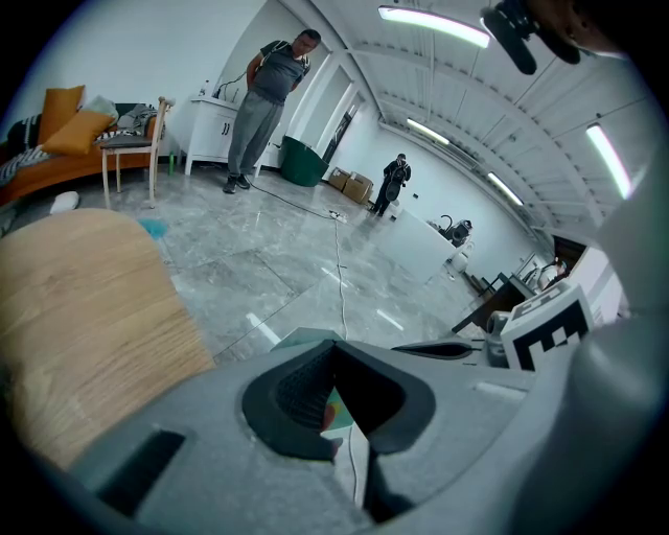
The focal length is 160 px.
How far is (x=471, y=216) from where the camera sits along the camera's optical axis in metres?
3.818

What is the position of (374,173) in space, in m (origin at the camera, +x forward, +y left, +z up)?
(4.648, -1.296, 2.903)

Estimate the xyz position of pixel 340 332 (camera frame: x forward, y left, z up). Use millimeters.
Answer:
(725, -27, -335)

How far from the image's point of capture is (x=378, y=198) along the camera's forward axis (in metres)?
3.692

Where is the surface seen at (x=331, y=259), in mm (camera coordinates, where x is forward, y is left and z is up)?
(1192, 21, 29)

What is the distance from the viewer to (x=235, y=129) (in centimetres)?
99.9

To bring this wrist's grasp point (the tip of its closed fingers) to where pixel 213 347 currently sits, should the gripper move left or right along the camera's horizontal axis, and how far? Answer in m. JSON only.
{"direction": "left", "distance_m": 0.412}

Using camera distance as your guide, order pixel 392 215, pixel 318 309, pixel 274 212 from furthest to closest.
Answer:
pixel 392 215
pixel 274 212
pixel 318 309

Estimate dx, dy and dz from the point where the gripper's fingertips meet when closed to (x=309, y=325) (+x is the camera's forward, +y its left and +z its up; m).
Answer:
(0.570, 0.119, -0.227)

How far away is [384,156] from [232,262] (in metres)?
5.381

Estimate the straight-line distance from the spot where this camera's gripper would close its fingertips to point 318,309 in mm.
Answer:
694

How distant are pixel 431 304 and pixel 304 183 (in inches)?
104.89

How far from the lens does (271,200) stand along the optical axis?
1532mm

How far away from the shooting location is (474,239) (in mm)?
3989

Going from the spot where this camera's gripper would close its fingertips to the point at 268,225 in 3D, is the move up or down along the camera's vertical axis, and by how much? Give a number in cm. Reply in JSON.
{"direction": "up", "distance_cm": 34.6}

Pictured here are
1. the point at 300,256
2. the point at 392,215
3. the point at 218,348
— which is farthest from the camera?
the point at 392,215

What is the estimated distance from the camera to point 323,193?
284.6 cm

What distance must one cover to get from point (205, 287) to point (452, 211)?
223.23 inches

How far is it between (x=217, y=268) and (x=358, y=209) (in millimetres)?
3010

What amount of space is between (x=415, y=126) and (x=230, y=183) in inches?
193.78

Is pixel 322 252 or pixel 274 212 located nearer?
pixel 322 252

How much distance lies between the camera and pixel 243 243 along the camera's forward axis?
2.806ft

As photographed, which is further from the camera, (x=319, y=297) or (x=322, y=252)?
(x=322, y=252)

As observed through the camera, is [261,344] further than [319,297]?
No

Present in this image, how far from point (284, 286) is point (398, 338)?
73.6 cm

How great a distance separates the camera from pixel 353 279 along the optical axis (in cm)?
112.8

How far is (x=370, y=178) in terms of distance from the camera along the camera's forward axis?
15.542 ft
